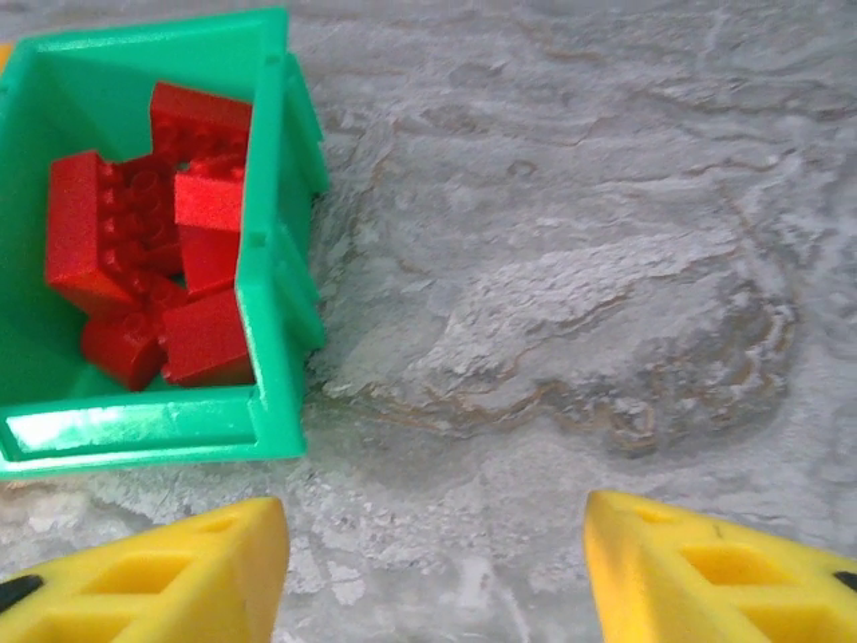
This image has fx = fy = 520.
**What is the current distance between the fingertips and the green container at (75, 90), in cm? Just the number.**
25.9

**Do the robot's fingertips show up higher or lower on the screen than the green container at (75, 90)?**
lower

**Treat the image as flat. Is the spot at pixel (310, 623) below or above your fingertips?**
below

